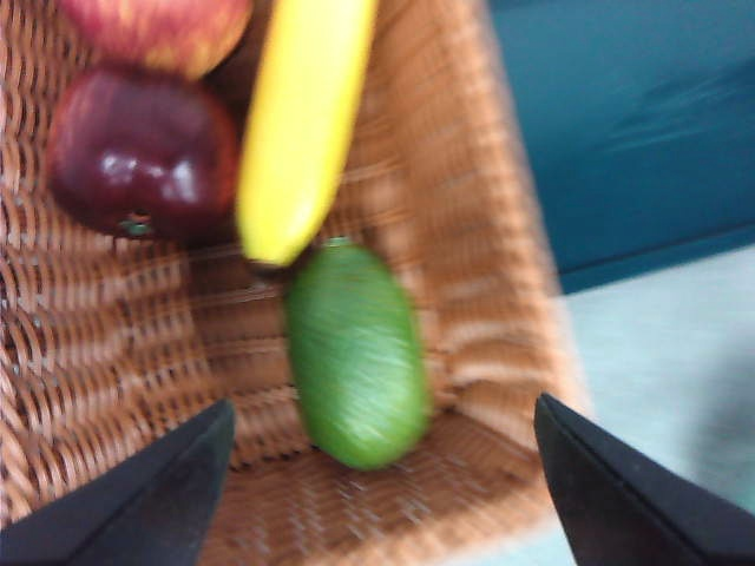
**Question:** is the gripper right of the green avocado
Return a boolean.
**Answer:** True

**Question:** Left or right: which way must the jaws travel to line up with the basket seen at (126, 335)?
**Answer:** That's left.

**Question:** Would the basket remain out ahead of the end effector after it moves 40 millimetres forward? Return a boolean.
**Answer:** True

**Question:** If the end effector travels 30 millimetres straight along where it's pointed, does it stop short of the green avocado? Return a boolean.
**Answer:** True

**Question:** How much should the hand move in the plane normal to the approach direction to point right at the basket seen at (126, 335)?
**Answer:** It's 106 millimetres left and 25 millimetres down in the gripper's frame.

